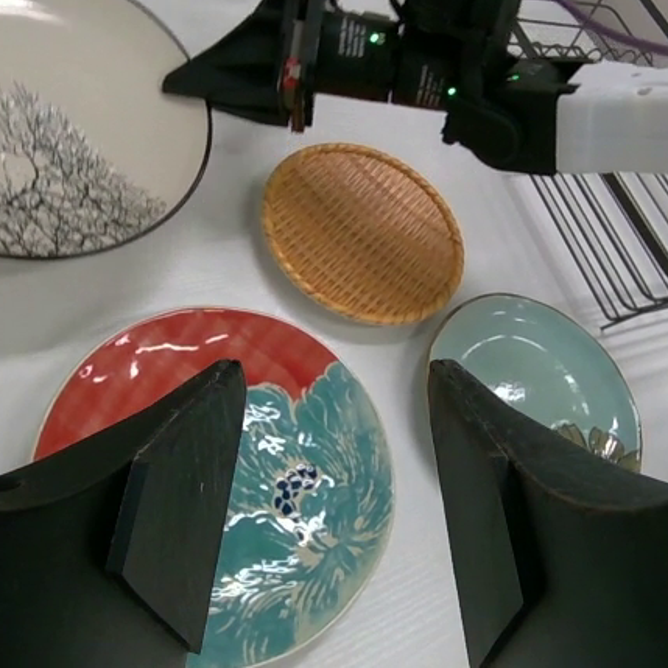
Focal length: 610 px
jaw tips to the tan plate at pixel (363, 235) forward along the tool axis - 28 centimetres
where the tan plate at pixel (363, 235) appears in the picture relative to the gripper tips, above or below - Above
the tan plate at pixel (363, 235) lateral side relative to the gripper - Right
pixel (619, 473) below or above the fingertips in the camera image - Below
